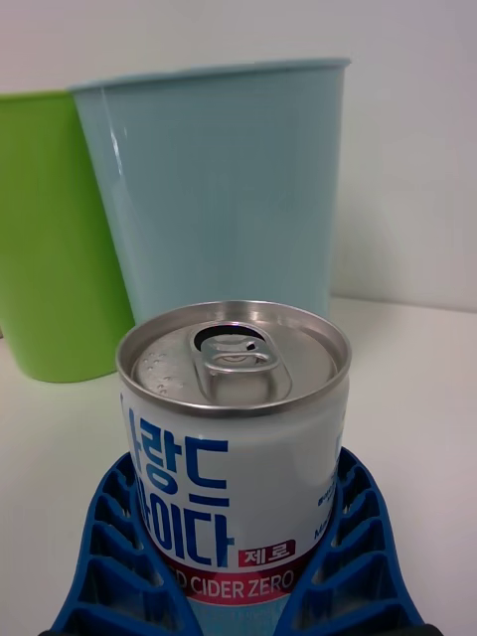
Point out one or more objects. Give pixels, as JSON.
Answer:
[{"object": "can", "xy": [234, 437]}]

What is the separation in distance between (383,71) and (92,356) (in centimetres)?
34.6

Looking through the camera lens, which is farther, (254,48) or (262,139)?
(254,48)

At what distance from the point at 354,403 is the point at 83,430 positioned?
0.209 metres

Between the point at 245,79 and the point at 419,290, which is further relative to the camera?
the point at 419,290

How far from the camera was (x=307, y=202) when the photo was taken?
216 millimetres

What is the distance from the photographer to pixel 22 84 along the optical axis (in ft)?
1.507

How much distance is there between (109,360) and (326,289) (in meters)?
0.199

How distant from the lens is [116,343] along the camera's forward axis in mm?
346

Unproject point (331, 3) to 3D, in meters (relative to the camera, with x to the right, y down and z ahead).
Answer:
(0.080, -0.261, 0.317)

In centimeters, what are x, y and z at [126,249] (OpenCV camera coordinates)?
(-6.6, -4.4, 23.9)

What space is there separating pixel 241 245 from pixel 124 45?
326 millimetres

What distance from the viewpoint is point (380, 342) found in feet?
1.205

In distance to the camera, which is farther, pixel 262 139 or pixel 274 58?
pixel 274 58

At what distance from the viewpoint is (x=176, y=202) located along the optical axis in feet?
0.650

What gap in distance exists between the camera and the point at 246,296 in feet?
0.747

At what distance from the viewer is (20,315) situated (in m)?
0.312

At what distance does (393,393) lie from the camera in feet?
1.008
